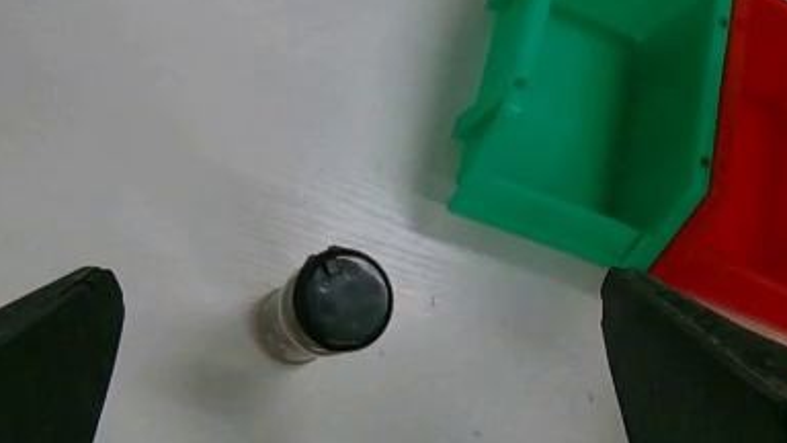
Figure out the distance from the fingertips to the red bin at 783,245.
roughly 43.8 cm
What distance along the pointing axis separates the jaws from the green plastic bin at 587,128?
roughly 26.1 cm
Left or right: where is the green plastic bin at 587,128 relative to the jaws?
right
